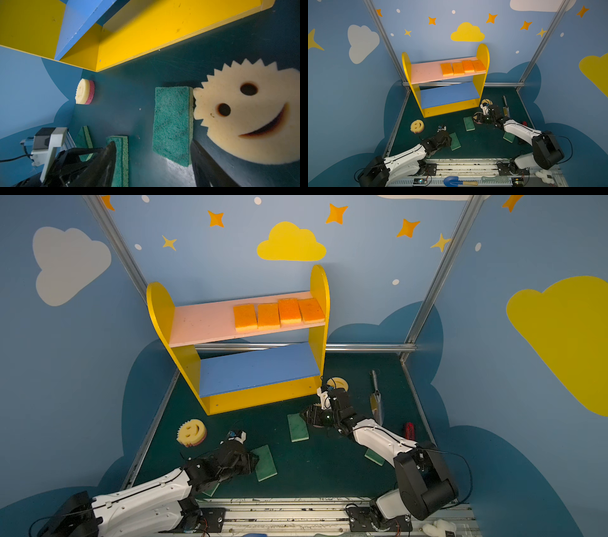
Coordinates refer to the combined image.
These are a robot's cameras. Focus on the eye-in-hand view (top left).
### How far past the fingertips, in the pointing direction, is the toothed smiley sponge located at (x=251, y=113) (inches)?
0.9in

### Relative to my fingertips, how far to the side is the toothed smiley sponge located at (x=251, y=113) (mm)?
107mm right

